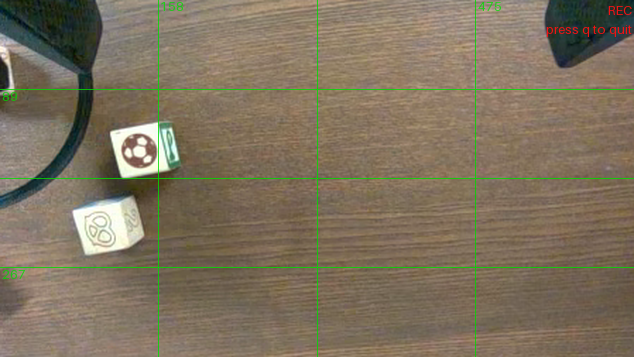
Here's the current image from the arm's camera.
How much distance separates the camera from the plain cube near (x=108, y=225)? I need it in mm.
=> 290 mm
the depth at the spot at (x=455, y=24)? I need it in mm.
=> 307 mm
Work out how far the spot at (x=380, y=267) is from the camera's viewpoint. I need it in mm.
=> 331 mm
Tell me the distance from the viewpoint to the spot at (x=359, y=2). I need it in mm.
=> 304 mm
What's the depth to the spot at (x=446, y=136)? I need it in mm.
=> 318 mm
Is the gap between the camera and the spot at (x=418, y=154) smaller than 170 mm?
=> no
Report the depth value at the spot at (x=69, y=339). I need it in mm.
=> 333 mm
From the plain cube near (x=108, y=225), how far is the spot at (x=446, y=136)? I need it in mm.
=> 232 mm
